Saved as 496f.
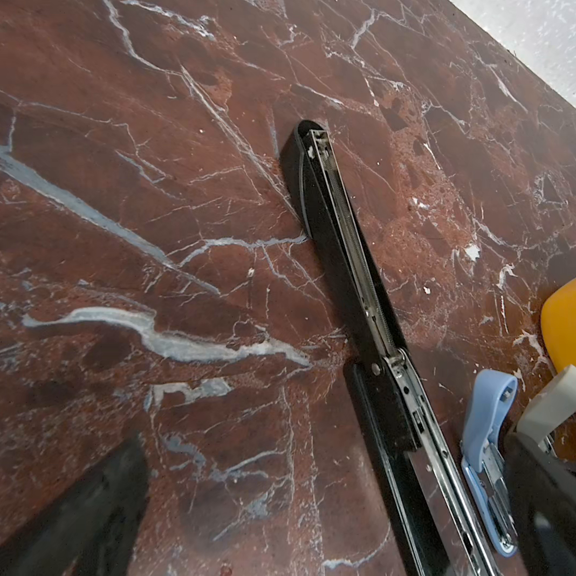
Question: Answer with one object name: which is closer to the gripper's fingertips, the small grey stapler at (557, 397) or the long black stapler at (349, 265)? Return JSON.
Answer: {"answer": "long black stapler"}

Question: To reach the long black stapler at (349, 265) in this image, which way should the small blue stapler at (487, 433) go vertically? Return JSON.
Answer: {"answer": "up"}

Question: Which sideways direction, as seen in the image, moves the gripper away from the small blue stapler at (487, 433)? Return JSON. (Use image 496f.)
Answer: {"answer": "left"}

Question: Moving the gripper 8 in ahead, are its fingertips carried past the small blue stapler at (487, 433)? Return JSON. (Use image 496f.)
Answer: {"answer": true}

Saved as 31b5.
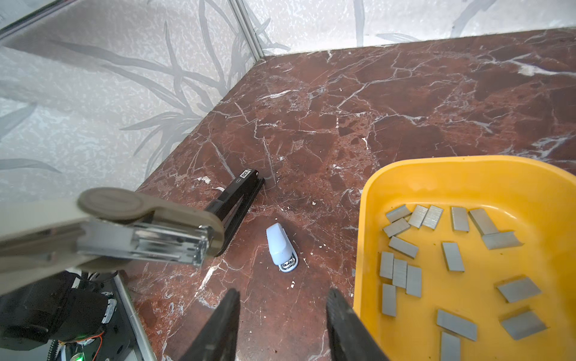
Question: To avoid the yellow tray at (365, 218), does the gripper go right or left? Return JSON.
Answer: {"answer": "left"}

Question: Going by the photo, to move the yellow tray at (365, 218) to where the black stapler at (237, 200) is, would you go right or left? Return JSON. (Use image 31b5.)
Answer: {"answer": "left"}

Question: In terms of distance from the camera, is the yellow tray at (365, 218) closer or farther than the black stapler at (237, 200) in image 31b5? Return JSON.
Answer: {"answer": "closer"}

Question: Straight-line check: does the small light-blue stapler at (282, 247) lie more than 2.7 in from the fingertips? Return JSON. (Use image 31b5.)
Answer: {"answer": true}

